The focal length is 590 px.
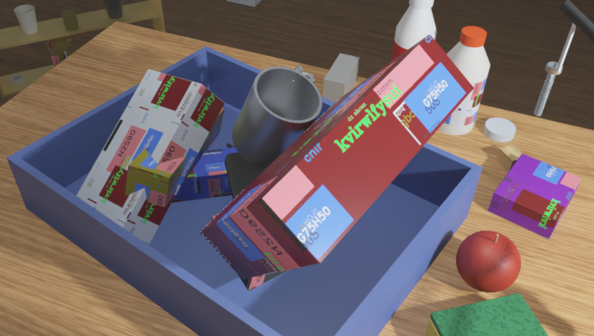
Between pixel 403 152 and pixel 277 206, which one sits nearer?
pixel 277 206

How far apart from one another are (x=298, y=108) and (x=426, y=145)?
14.7 cm

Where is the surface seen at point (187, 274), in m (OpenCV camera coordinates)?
(-0.094, 0.092, 0.509)

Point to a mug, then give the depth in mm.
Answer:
(267, 128), 602 mm

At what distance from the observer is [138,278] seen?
1.866 feet

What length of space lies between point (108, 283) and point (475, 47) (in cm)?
49.9

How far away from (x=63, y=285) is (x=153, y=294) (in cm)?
9.9

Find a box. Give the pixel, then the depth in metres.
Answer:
(159,129), 0.604 metres

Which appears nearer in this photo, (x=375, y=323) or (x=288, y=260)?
(x=288, y=260)

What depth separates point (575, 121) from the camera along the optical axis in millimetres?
2434

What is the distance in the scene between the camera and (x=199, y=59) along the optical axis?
0.790m

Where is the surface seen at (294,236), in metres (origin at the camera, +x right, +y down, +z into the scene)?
(-0.002, 0.047, 0.408)

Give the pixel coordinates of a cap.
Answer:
[499, 129]

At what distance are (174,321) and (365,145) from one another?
259 millimetres

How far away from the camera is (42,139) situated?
2.107 ft

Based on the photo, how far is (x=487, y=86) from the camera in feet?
8.580

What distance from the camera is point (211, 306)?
497 millimetres

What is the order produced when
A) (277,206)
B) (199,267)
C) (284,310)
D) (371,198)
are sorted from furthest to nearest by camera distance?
(199,267)
(284,310)
(371,198)
(277,206)

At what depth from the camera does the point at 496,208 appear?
67.3 cm

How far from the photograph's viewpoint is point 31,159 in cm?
63.4
